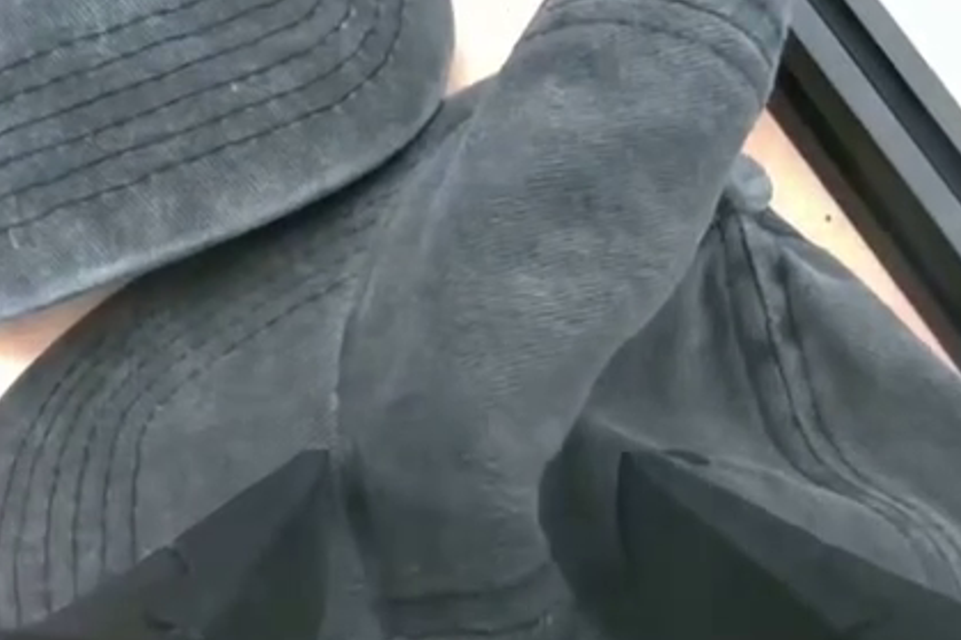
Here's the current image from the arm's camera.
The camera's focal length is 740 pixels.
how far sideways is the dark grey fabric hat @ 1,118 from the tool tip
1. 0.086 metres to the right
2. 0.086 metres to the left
2
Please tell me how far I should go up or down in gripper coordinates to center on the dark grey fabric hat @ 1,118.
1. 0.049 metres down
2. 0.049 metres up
2
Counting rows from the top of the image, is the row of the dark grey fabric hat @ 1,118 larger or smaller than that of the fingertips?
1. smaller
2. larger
1
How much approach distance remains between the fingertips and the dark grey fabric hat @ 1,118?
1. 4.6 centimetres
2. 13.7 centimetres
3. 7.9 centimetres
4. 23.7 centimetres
1
